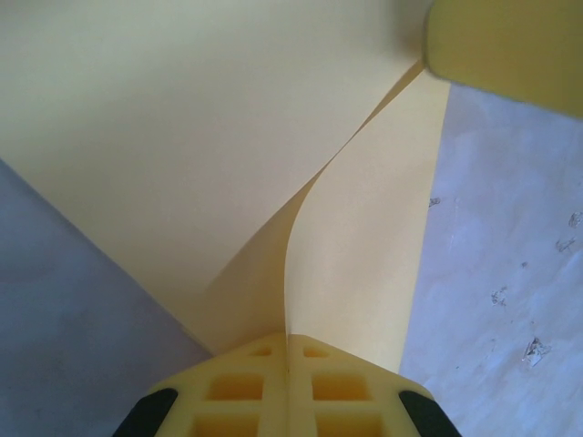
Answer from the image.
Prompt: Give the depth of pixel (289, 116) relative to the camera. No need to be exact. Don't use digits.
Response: Eighty-two millimetres

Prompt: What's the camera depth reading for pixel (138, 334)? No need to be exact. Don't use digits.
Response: Seventy-eight millimetres

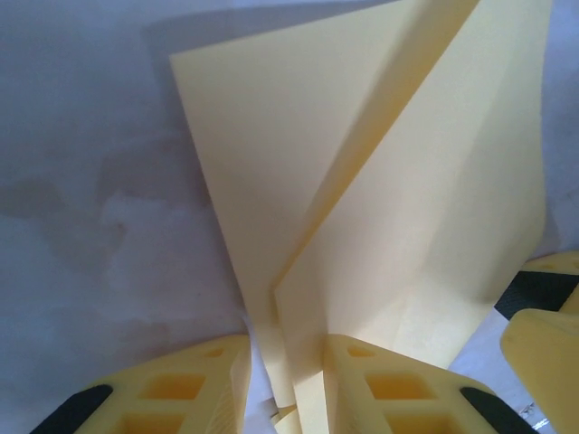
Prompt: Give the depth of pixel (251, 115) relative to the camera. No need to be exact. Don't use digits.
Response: Sixty-seven millimetres

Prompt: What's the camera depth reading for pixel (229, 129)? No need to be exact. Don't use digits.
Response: Sixty-seven millimetres

